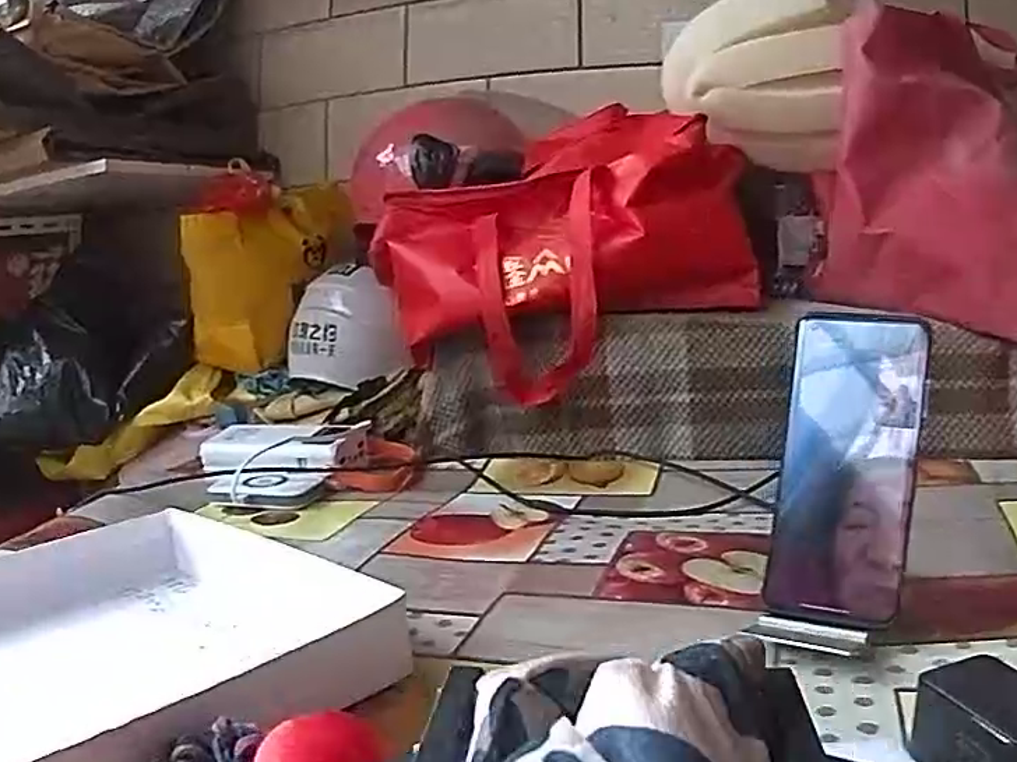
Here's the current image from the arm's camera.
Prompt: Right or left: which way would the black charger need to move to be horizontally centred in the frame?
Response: Left.

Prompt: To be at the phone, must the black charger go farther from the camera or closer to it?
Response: Farther.

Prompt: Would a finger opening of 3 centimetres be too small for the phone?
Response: Yes.

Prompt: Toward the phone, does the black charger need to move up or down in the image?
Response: Up.

